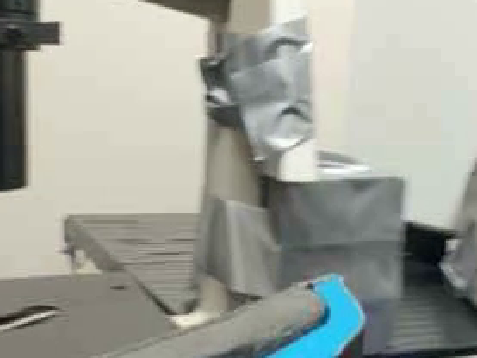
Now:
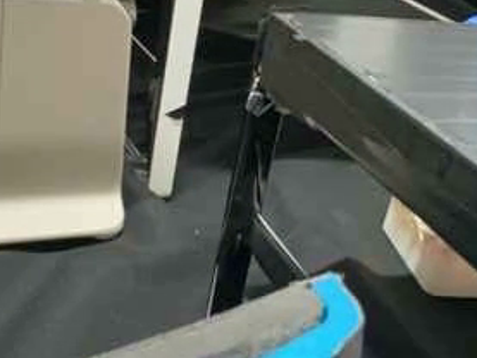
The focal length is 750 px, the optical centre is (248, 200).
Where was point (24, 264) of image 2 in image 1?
out of view
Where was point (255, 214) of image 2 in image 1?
out of view
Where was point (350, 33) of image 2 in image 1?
out of view
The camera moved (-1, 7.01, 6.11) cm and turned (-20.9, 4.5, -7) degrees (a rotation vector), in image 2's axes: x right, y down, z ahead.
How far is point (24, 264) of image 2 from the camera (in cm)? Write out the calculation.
Match in image 1: out of view, so can't triangulate
Estimated depth: about 38.0 cm
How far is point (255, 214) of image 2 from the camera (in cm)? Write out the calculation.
Match in image 1: out of view, so can't triangulate
Estimated depth: about 32.0 cm
